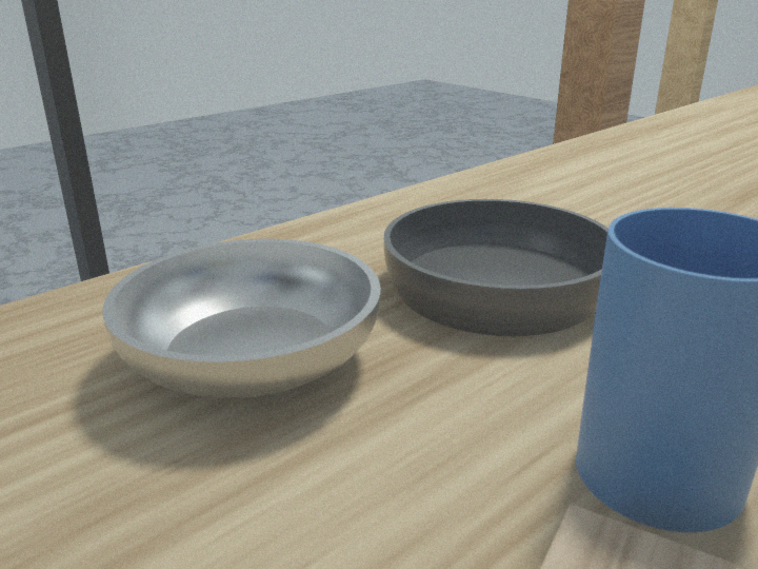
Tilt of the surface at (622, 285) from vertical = 0 deg
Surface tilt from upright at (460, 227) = 14 deg
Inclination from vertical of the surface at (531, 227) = 11 deg
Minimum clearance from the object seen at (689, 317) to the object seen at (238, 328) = 7 cm
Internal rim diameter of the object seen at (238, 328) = 8 cm
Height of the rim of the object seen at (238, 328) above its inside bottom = 2 cm
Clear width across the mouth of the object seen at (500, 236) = 9 cm
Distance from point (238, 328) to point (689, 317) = 15 cm
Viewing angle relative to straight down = 64 deg
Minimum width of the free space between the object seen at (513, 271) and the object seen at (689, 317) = 5 cm
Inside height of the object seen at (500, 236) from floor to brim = 2 cm
